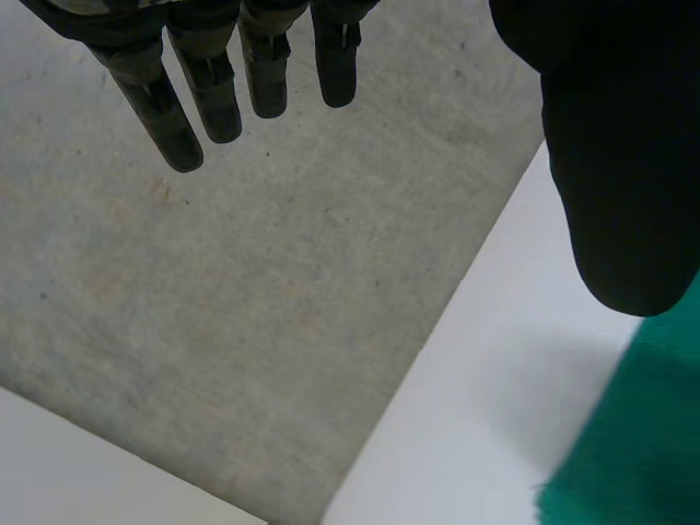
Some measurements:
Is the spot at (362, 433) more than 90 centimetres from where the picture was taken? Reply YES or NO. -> NO.
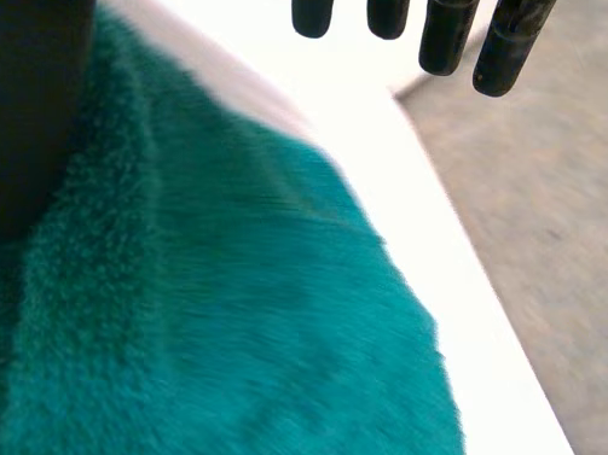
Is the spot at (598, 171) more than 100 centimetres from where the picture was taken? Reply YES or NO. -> NO.
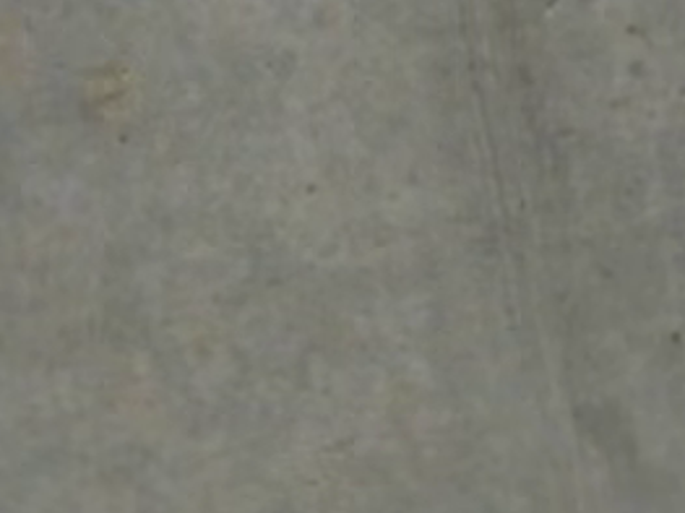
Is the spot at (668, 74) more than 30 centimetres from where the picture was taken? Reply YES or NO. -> YES.
